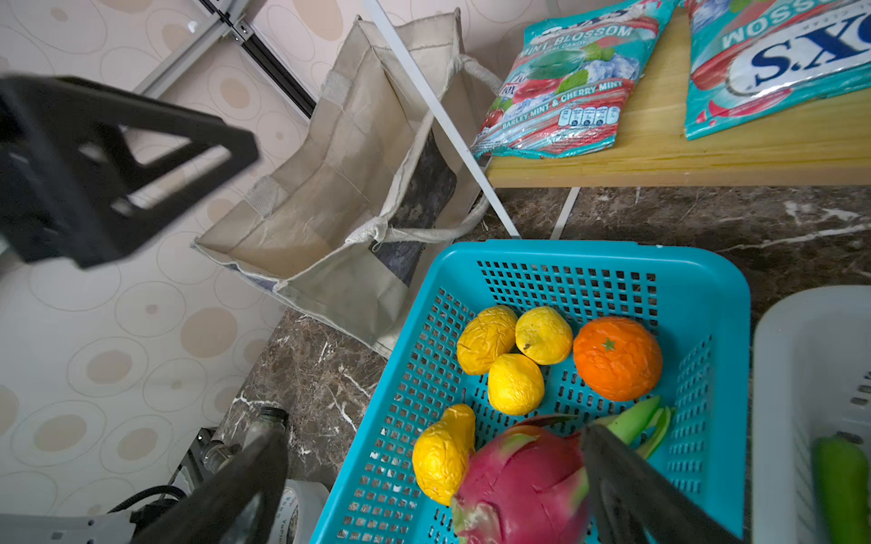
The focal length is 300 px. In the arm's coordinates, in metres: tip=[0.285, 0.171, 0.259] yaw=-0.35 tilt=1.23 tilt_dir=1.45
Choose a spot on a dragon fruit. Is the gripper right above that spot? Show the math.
Dragon fruit: pixel (518, 501)
Where the gripper would land: (570, 495)
Gap right in the image ~ -0.032 m
Gap up in the image ~ -0.002 m
Image right, in the arm's axes = (cos(yaw), sin(yaw)) = (cos(-0.35), sin(-0.35)) = (0.939, -0.343)
Image up, in the arm's axes = (-sin(yaw), cos(yaw)) = (0.343, 0.939)
Move = gap right * image right + gap up * image up = -0.032 * (0.939, -0.343) + (-0.002) * (0.343, 0.939) = (-0.031, 0.009) m
Goal = tip + move = (0.285, 0.171) + (-0.031, 0.009) = (0.254, 0.180) m
Distance to move = sqrt((-0.031)**2 + 0.009**2) = 0.032 m
Lined up (within 0.02 m)? 0.032 >= 0.02, so no
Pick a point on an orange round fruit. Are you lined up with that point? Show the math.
Orange round fruit: pixel (618, 354)
Where the gripper would land: (570, 495)
Gap right in the image ~ 0.059 m
Gap up in the image ~ 0.086 m
Image right, in the arm's axes = (cos(yaw), sin(yaw)) = (cos(-0.35), sin(-0.35)) = (0.939, -0.343)
Image up, in the arm's axes = (-sin(yaw), cos(yaw)) = (0.343, 0.939)
Move = gap right * image right + gap up * image up = 0.059 * (0.939, -0.343) + 0.086 * (0.343, 0.939) = (0.085, 0.061) m
Goal = tip + move = (0.285, 0.171) + (0.085, 0.061) = (0.370, 0.232) m
Distance to move = sqrt(0.085**2 + 0.061**2) = 0.105 m
Lined up (within 0.02 m)? 0.105 >= 0.02, so no
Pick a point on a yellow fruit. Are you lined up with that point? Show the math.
Yellow fruit: pixel (446, 443)
Where the gripper would land: (570, 495)
Gap right in the image ~ -0.104 m
Gap up in the image ~ 0.045 m
Image right, in the arm's axes = (cos(yaw), sin(yaw)) = (cos(-0.35), sin(-0.35)) = (0.939, -0.343)
Image up, in the arm's axes = (-sin(yaw), cos(yaw)) = (0.343, 0.939)
Move = gap right * image right + gap up * image up = -0.104 * (0.939, -0.343) + 0.045 * (0.343, 0.939) = (-0.082, 0.078) m
Goal = tip + move = (0.285, 0.171) + (-0.082, 0.078) = (0.203, 0.249) m
Distance to move = sqrt((-0.082)**2 + 0.078**2) = 0.113 m
Lined up (within 0.02 m)? 0.113 >= 0.02, so no
